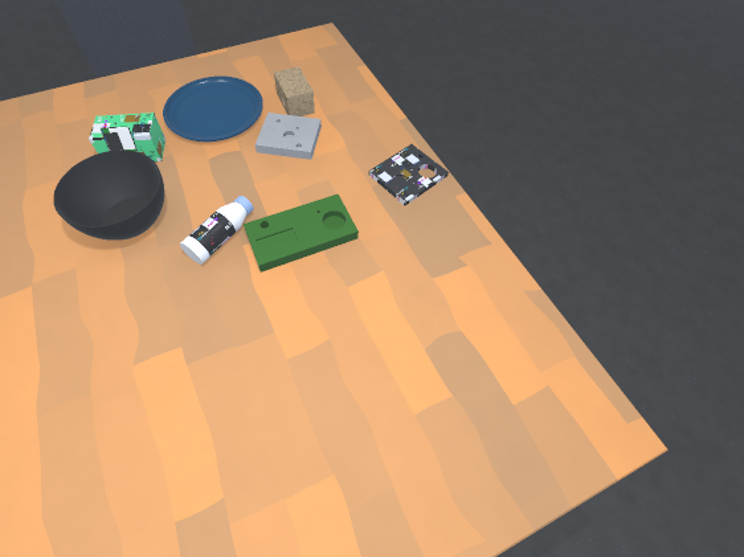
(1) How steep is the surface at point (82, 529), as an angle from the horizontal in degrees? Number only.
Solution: 0
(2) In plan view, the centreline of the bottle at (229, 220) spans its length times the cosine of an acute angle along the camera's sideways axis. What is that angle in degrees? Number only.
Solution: 56
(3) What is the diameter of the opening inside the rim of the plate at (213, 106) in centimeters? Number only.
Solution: 17.3
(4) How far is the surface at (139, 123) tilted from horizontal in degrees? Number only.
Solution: 0
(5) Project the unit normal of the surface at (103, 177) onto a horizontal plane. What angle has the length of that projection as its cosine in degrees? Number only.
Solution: 23
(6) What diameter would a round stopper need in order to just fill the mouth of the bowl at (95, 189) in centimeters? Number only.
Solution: 14.1
